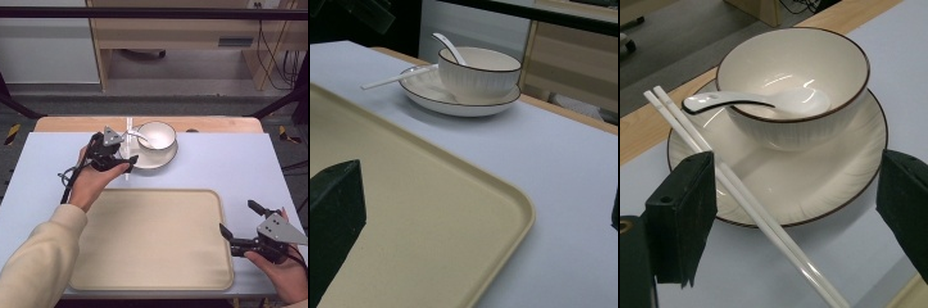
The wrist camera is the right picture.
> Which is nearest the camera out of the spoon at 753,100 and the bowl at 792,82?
the spoon
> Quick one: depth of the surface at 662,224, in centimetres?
about 6.9 cm
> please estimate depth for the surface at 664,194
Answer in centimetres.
about 7.4 cm
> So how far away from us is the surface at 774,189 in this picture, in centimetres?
about 22.0 cm
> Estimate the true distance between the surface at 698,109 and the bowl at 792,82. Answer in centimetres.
about 11.0 cm
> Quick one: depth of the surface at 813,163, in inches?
about 9.1 in
